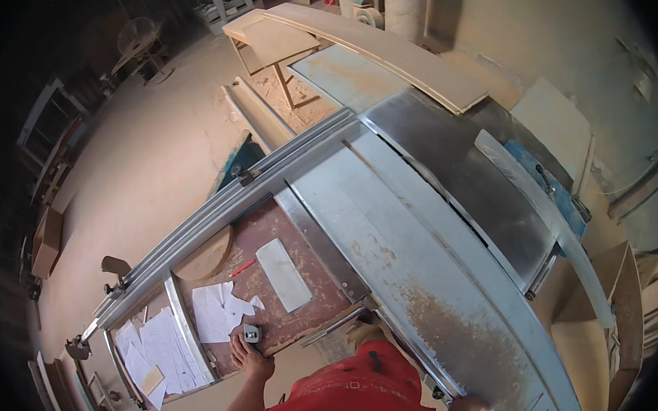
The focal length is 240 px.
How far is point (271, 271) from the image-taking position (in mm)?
729

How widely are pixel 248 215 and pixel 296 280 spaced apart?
1.001 feet

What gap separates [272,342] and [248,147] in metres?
1.14

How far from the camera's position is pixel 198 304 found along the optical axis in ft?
2.32

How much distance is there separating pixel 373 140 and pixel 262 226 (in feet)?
1.67

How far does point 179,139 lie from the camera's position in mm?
2258

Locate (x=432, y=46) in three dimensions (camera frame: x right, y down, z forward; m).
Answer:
(1.282, -1.963, 2.226)

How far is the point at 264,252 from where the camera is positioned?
0.76m

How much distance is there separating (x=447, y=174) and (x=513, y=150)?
32.9 cm

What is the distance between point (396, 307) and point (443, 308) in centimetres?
14.5

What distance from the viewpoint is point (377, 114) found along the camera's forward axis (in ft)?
2.95

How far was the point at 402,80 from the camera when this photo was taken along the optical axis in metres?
0.96

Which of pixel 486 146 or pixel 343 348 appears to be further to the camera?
pixel 343 348

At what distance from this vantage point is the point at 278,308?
2.220ft

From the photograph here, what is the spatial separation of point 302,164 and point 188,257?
55.3 cm

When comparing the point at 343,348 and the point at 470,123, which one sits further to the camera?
the point at 343,348

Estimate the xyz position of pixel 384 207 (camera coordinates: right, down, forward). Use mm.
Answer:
(175, 6, 736)

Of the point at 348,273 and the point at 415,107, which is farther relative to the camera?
the point at 415,107

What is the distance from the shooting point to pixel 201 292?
0.73 meters

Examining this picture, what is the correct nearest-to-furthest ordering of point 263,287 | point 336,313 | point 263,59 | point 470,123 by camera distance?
point 336,313 → point 263,287 → point 470,123 → point 263,59

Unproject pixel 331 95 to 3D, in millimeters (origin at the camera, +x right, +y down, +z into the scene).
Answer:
(12, -515, 1015)

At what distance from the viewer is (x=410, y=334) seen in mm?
570

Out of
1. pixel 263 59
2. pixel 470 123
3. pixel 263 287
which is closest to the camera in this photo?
pixel 263 287
